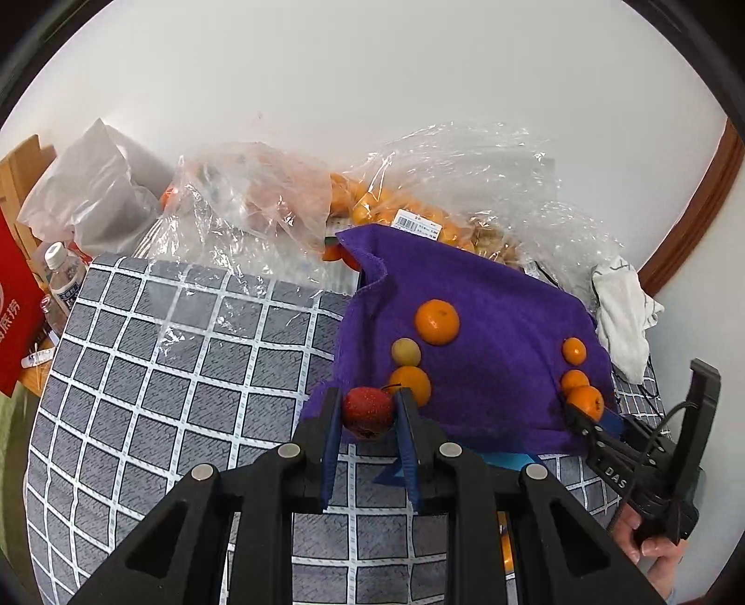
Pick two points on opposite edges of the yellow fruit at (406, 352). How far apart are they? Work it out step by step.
True size ≈ 2.4 cm
Edge pixels: (391, 352), (420, 352)
Size in the image = 420 - 391 = 29 px
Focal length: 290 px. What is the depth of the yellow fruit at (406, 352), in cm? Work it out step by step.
Depth = focal length · true size / size in the image = 290 · 2.4 / 29 = 24.0 cm
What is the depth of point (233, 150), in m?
0.24
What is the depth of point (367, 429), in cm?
11.0
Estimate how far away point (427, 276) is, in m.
0.31
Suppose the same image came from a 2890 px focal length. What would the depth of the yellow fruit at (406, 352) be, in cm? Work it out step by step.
Depth = focal length · true size / size in the image = 2890 · 2.4 / 29 = 239.2 cm
